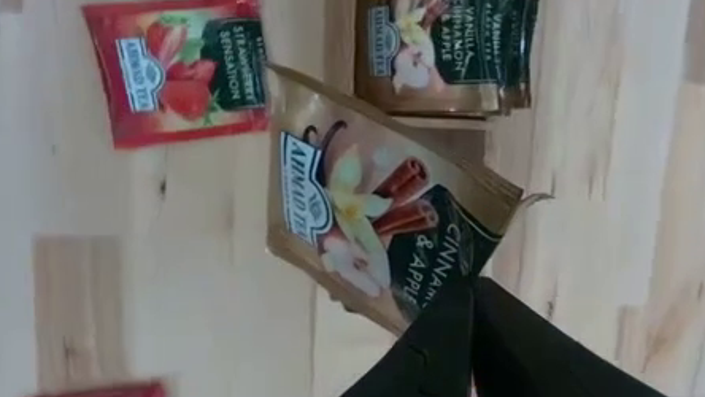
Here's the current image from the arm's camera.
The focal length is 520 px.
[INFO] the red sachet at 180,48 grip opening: 0.073 m.
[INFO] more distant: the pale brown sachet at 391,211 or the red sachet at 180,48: The red sachet.
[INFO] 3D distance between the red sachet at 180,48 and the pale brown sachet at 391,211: 0.181 m.
